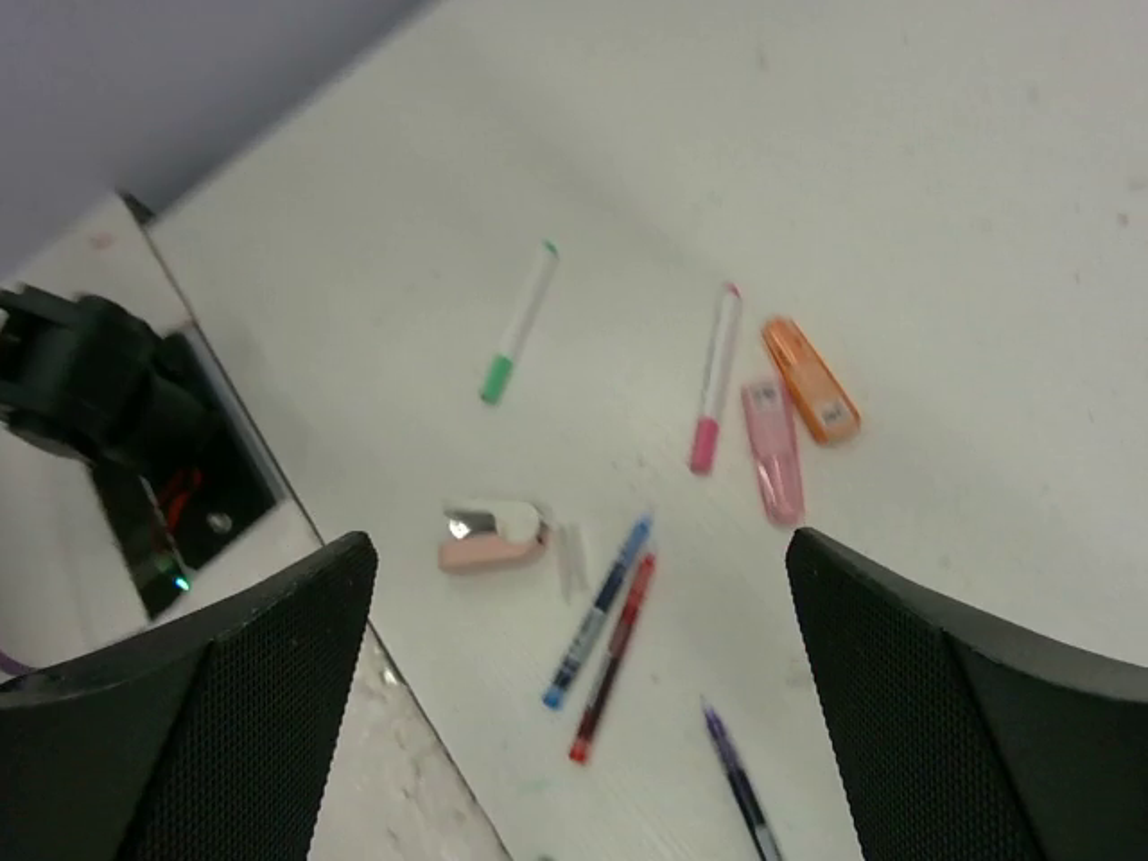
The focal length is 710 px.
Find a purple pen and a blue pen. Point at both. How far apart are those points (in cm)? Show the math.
Purple pen: pixel (736, 772), depth ≈ 34.1 cm
Blue pen: pixel (592, 626), depth ≈ 38.5 cm
Difference across the image ≈ 9.2 cm
Depth difference = 38.5 − 34.1 = 4.4 cm
Distance = √(difference across the image² + depth difference²) = √(9.2² + 4.4²) = 10.2 cm
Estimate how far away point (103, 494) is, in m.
0.515
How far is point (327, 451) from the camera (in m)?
0.483
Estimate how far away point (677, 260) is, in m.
0.469
